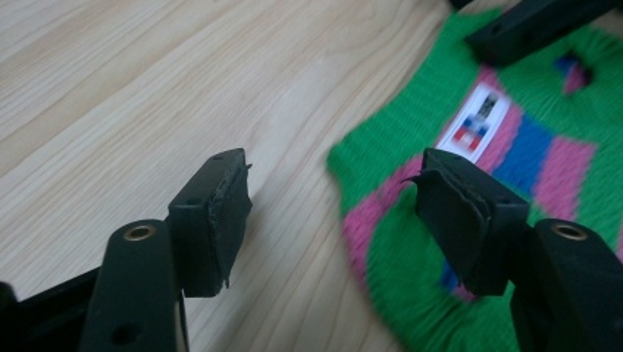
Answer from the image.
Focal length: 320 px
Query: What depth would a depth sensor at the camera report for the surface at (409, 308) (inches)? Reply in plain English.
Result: It's about 3.8 inches away.
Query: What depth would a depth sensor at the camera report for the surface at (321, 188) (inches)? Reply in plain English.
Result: It's about 4.6 inches away.
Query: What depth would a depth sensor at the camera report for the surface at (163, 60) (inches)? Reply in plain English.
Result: It's about 5.4 inches away.
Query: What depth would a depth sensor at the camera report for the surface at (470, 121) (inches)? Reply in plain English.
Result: It's about 4.9 inches away.
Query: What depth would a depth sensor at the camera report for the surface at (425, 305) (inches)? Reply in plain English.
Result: It's about 3.8 inches away.
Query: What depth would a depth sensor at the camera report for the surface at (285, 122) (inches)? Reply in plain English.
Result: It's about 5.0 inches away.
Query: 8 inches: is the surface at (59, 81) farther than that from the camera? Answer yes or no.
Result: No
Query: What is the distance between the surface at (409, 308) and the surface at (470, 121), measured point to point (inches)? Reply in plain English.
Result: 3.0 inches or so.
